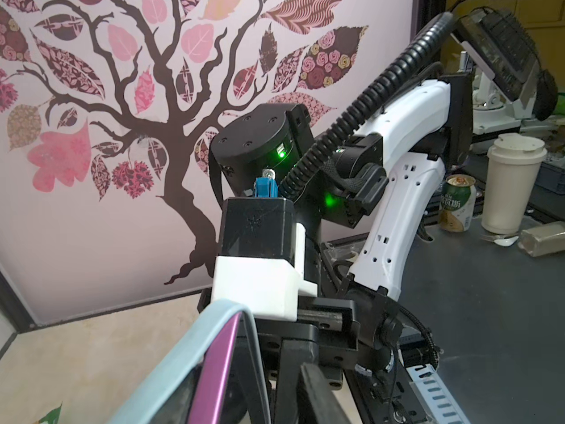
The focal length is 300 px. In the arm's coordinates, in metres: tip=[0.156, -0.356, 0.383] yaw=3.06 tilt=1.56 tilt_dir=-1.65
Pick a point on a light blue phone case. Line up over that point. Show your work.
Light blue phone case: pixel (133, 404)
Going straight down, the gripper lands at: (244, 386)
Offset right in the picture ≈ -0.022 m
Offset up in the picture ≈ -0.016 m
Picture right, in the arm's axes = (cos(yaw), sin(yaw)) = (cos(3.06), sin(3.06)) = (-0.997, 0.082)
Picture up, in the arm's axes = (-sin(yaw), cos(yaw)) = (-0.082, -0.997)
Move = offset right · picture right + offset up · picture up = -0.022 · (-0.997, 0.082) + (-0.016) · (-0.082, -0.997) = (0.023, 0.014) m
New position = tip + move = (0.156, -0.356) + (0.023, 0.014) = (0.179, -0.342) m
Length of the move = √(0.023² + 0.014²) = 0.027 m
Lined up to begin with (within 0.02 m)? 0.027 ≥ 0.02, so no
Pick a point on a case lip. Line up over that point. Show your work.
Case lip: pixel (253, 352)
Going straight down, the gripper lands at: (244, 386)
Offset right in the picture ≈ 0.003 m
Offset up in the picture ≈ 0.014 m
Picture right, in the arm's axes = (cos(yaw), sin(yaw)) = (cos(3.06), sin(3.06)) = (-0.997, 0.082)
Picture up, in the arm's axes = (-sin(yaw), cos(yaw)) = (-0.082, -0.997)
Move = offset right · picture right + offset up · picture up = 0.003 · (-0.997, 0.082) + 0.014 · (-0.082, -0.997) = (-0.004, -0.014) m
New position = tip + move = (0.156, -0.356) + (-0.004, -0.014) = (0.152, -0.370) m
Length of the move = √((-0.004)² + (-0.014)²) = 0.015 m
Lined up to begin with (within 0.02 m)? 0.015 < 0.02, so yes
